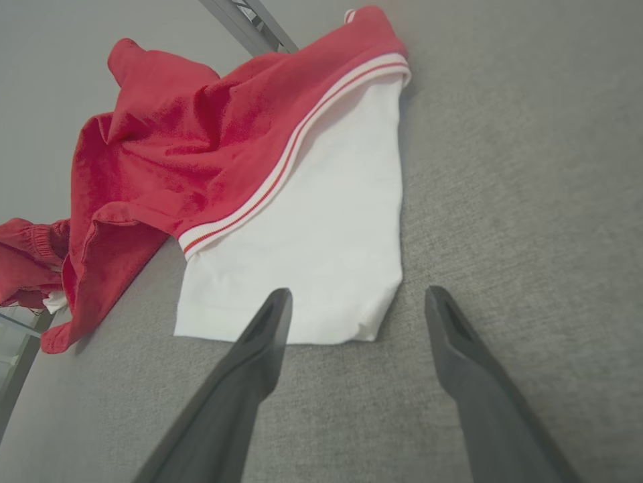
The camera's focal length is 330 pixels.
Query: What's the extra depth of the spot at pixel (175, 151) beyond the spot at pixel (502, 221)? I need it in cm.
Result: 13.5 cm
Query: What's the extra depth of the spot at pixel (228, 60) beyond the spot at pixel (341, 124)? I need it in cm.
Result: 43.6 cm
Query: What's the extra depth of the spot at pixel (195, 350) beyond the spot at pixel (481, 182)? I need it in cm.
Result: 6.2 cm
Query: Find the depth of the spot at pixel (435, 186). I need it in cm.
Result: 13.0 cm
Query: distance from the spot at pixel (228, 60) to the spot at pixel (481, 182)? I need it in cm.
Result: 61.9 cm
